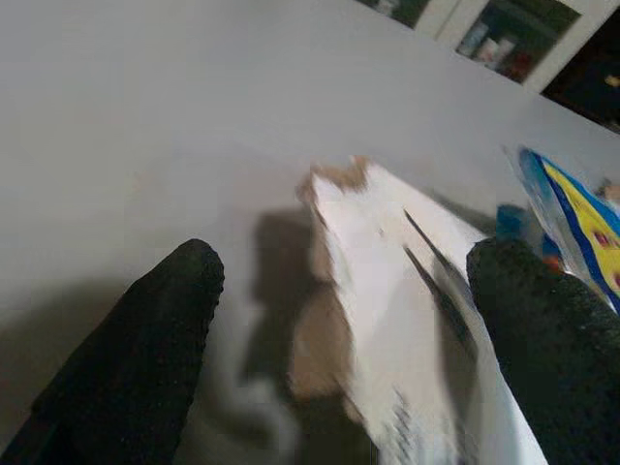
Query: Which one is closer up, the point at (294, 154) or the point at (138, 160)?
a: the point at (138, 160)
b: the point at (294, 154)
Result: a: the point at (138, 160)
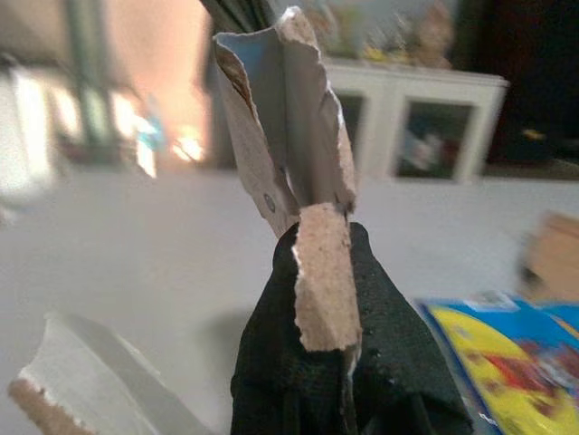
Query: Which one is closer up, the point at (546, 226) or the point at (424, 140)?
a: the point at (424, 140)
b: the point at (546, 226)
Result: b: the point at (546, 226)
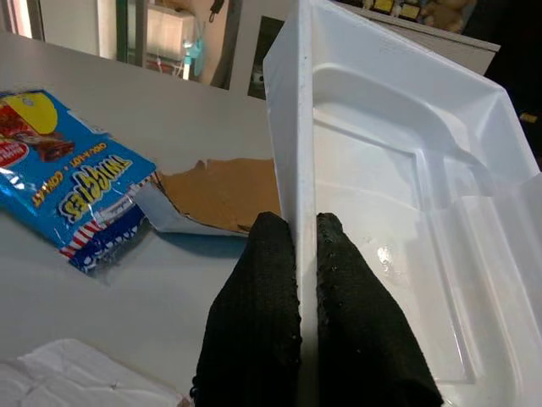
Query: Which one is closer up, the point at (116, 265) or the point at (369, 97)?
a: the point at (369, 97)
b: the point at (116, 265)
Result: a: the point at (369, 97)
